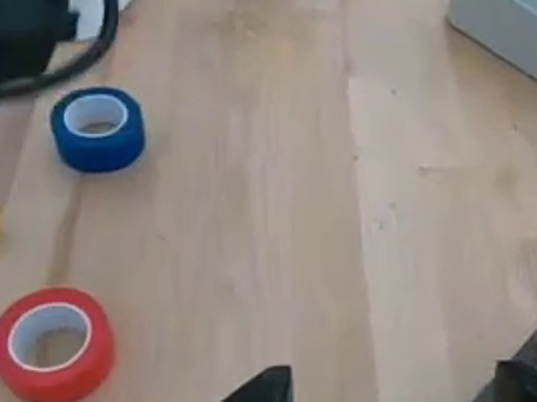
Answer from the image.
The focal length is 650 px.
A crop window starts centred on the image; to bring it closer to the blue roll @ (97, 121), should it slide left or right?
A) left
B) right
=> A) left
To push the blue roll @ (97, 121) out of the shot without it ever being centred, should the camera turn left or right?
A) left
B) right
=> B) right
